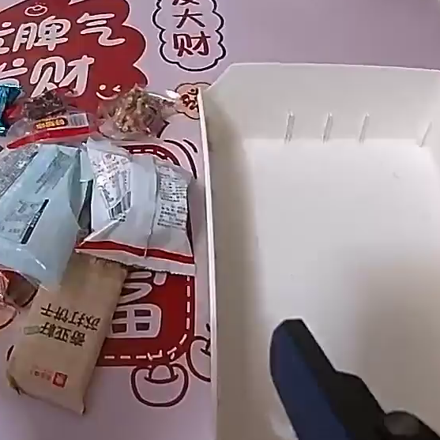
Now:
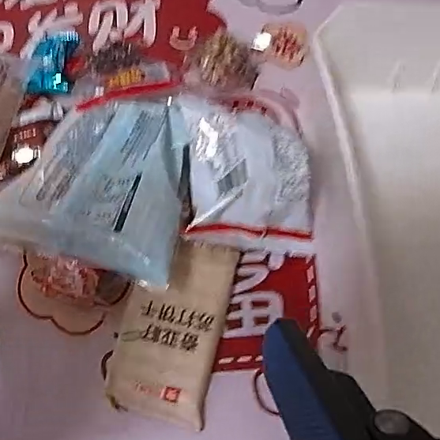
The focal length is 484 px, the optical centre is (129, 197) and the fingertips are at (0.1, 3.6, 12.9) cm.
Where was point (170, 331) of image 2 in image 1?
[63, 328]
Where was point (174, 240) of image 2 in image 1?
[69, 254]
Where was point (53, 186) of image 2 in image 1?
out of view
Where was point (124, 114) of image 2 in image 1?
[45, 153]
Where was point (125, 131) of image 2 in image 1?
[44, 166]
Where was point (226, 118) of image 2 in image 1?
[121, 157]
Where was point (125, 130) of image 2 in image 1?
[44, 165]
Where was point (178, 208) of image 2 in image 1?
[77, 229]
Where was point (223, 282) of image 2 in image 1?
[112, 292]
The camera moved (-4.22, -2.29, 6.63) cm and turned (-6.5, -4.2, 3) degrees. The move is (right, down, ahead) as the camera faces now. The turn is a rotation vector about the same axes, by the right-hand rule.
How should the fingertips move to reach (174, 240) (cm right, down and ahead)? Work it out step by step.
Match in image 1: (69, 254)
Lens distortion: small
Corrected for the turn = (69, 254) rotated by (6.5, 4.2, -3) degrees = (107, 201)
Disparity in x = 107 - 174 = -67 px
Pixels from centre = 107 - 129 = -22 px
Depth = (focal length * move right - pixels from centre * move ahead) / disparity = (484 * (-4.22) - (-22) * 6.63) / (-67) = (-2042.48 - (-145.86)) / (-67) = -1896.62 / (-67) = 28.3 cm
Right of the camera = (x - centre x) * depth / focal length = (174 - 129) * 28.3 / 484 = 2.6 cm
Down from the camera = (y - centre y) * depth / focal length = (240 - 197) * 28.3 / 484 = 2.5 cm
From the fingertips = (right, down, depth) - fingertips = (2.6, 2.5, 28.3) - (0.1, 3.6, 12.9) = (2.5, -1.1, 15.4) cm
Would the fingertips close on that exact spot? no
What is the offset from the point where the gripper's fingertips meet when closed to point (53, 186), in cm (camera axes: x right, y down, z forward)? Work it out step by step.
Match in image 1: out of view, so can't triangulate
Depth by eye: about 30.5 cm
Right of the camera = (x - centre x) * depth / focal length = (53 - 129) * 30.5 / 484 = -4.8 cm
Down from the camera = (y - centre y) * depth / focal length = (186 - 197) * 30.5 / 484 = -0.7 cm
From the fingertips = (right, down, depth) - fingertips = (-4.8, -0.7, 30.5) - (0.1, 3.6, 12.9) = (-4.9, -4.3, 17.6) cm
Would the fingertips close on that exact spot? no
